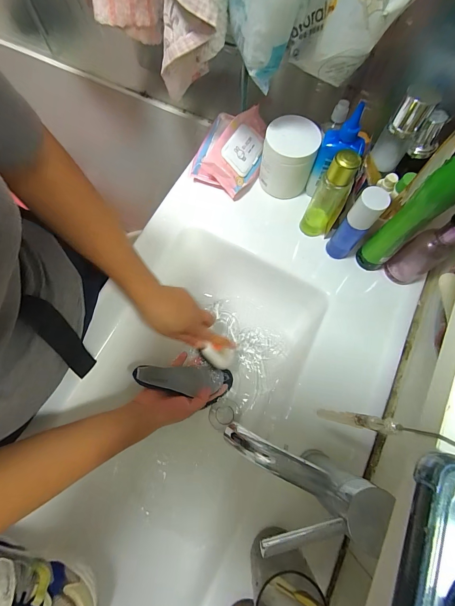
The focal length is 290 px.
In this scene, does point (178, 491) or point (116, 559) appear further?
point (178, 491)

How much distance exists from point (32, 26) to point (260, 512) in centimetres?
104.3

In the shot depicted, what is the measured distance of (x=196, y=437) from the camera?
53.5cm

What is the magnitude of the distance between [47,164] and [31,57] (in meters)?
0.574

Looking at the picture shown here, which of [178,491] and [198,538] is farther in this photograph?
[178,491]

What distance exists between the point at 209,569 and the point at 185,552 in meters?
0.041

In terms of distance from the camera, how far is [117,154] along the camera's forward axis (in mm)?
784

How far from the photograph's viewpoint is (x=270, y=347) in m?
0.567

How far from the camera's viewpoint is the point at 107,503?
1.509 feet

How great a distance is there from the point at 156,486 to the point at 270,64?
649 millimetres

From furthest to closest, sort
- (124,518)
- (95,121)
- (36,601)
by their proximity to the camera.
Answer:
(95,121)
(124,518)
(36,601)

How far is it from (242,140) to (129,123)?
0.357 metres

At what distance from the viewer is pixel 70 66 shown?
64.6 centimetres

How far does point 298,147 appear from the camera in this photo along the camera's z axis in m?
0.447

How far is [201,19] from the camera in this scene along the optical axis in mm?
325

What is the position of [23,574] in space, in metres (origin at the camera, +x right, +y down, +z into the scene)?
(-0.234, 0.310, 0.328)

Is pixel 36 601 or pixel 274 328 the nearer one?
pixel 36 601

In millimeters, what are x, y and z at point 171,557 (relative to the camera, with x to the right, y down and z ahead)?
(-82, 374, 422)

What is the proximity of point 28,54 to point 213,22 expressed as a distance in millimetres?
584

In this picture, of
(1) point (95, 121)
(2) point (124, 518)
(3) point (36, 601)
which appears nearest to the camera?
(3) point (36, 601)

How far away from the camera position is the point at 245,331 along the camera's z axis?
0.580 metres

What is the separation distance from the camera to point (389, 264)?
48.1 cm

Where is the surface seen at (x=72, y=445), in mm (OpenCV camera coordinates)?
(-185, 170, 342)
